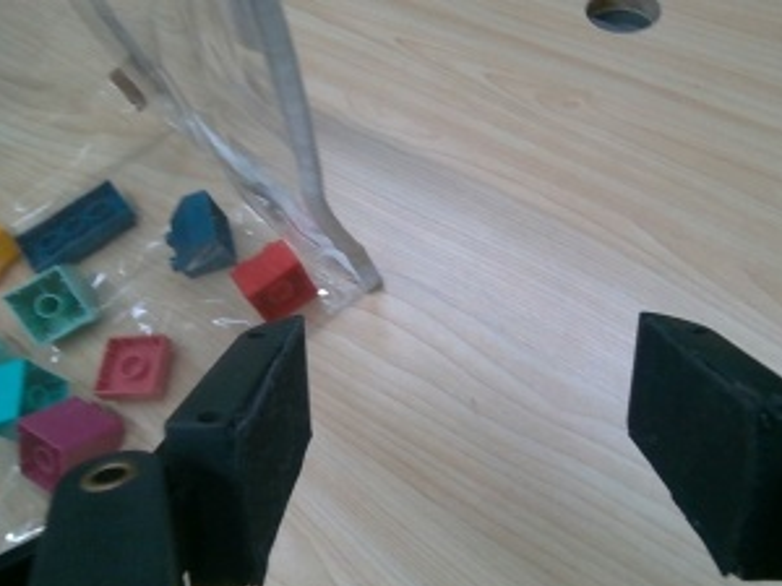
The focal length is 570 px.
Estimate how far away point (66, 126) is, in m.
0.392
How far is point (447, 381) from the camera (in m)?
0.273
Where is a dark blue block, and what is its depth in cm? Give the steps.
Position in the image: (97, 217)
Edge pixels: (28, 261), (123, 202)
Span in pixels = sqrt((123 - 28)^2 + (261 - 202)^2) = 112 px
Actual span ≈ 6.3 cm
Distance from the camera = focal length * actual span / span in pixels = 570 * 6.3 / 112 = 32.1 cm
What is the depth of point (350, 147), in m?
0.353
